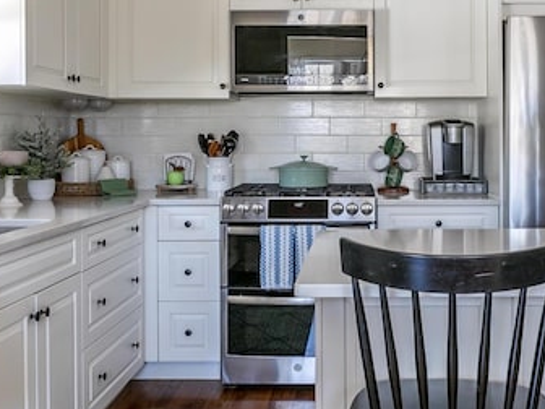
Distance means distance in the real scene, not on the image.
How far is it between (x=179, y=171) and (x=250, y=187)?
0.41 metres

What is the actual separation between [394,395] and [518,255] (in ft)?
1.21

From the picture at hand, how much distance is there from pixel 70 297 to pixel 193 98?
4.56 feet

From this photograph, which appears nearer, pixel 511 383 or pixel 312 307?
pixel 511 383

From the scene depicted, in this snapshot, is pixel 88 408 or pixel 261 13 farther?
pixel 261 13

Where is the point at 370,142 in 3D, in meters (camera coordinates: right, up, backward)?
(0.59, 0.37, -3.69)

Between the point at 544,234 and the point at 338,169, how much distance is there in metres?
1.85

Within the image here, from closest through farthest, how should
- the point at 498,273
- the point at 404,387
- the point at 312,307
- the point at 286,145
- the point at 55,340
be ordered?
the point at 498,273 → the point at 404,387 → the point at 55,340 → the point at 312,307 → the point at 286,145

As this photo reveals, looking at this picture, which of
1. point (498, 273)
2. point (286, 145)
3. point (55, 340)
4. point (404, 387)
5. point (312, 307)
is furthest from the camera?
point (286, 145)

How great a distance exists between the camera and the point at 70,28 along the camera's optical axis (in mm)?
3062

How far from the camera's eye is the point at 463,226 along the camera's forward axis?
3.05 m

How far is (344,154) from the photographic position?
3.72 meters

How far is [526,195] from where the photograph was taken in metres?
2.89

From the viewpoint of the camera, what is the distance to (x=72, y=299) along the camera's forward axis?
253 cm

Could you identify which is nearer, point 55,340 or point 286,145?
point 55,340

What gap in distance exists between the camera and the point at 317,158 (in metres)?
3.74

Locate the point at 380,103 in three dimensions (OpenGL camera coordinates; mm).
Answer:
(639, 601, -3646)

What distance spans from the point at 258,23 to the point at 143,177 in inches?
46.5

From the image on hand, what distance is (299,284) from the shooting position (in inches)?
57.9

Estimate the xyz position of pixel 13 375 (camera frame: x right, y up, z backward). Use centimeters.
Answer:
(-78, -52, -211)

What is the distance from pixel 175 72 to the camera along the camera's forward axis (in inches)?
137

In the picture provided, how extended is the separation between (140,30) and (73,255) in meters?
1.49

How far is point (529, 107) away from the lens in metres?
2.86
